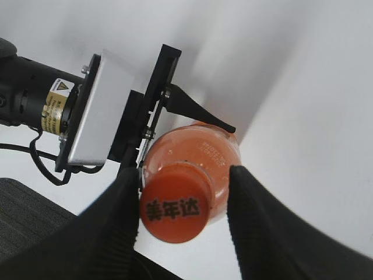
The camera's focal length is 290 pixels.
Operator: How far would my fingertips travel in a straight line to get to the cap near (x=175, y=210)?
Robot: Close to 1.1 centimeters.
